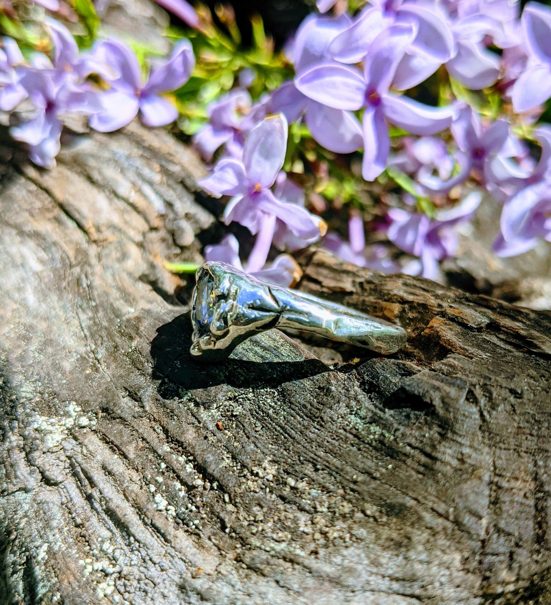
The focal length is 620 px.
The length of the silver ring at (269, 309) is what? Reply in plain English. That's around 2.5 centimeters.
